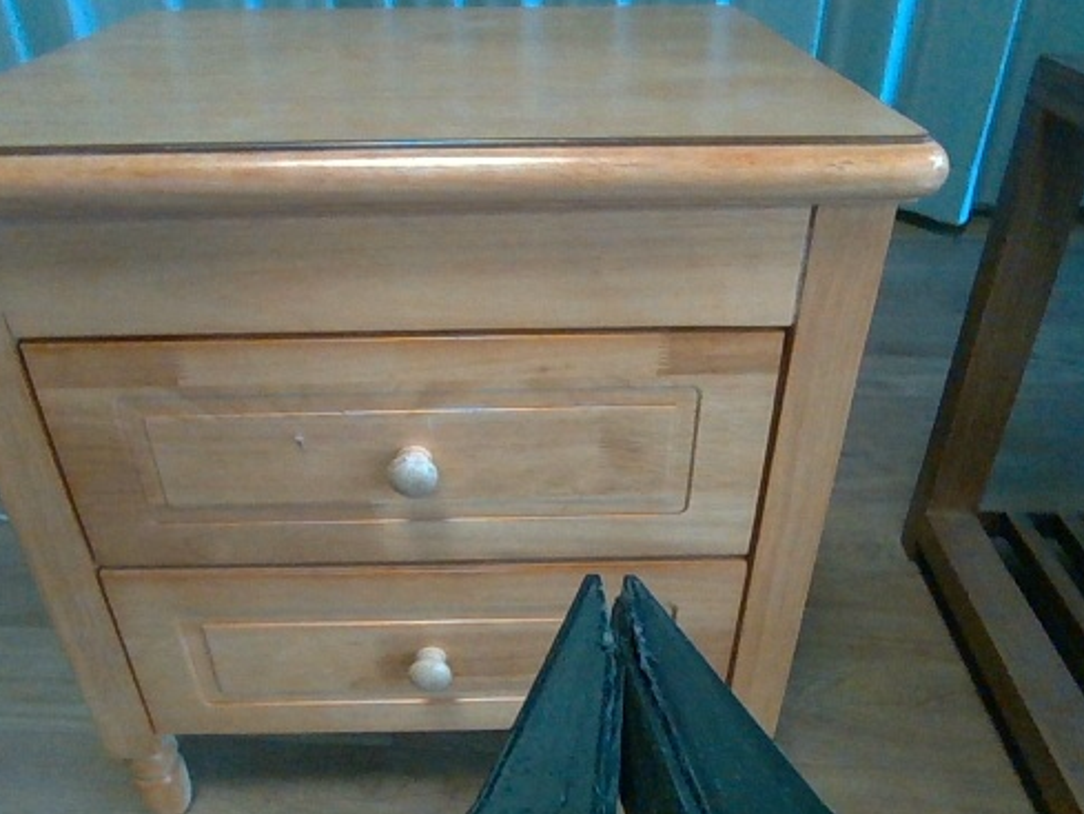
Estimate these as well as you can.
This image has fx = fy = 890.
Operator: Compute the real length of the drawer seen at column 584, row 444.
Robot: The length of the drawer seen at column 584, row 444 is about 36.5 cm.
